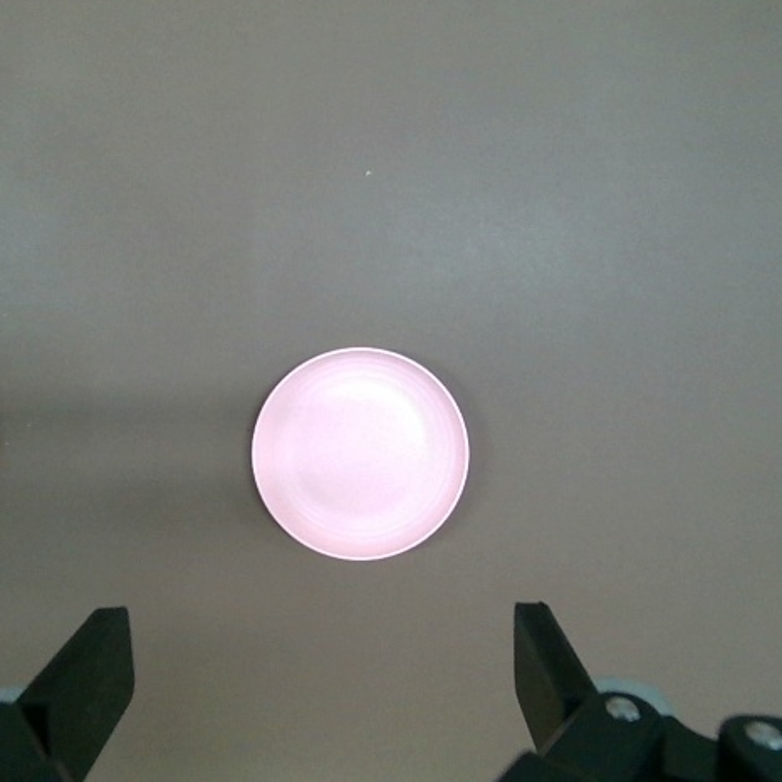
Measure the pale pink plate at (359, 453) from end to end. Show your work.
True size ≈ 19.7 cm
Endpoints: (284, 377), (435, 528)
Size in pixels = √((435 − 284)² + (528 − 377)²) = 214 px
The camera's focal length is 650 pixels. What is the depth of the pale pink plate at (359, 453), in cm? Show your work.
Depth = focal length × true size / size in pixels = 650 × 19.7 / 214 = 59.8 cm
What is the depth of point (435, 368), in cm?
60.6
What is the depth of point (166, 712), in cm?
64.4
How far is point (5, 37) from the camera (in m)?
0.58
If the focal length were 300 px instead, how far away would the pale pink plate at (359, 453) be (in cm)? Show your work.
Depth = focal length × true size / size in pixels = 300 × 19.7 / 214 = 27.6 cm
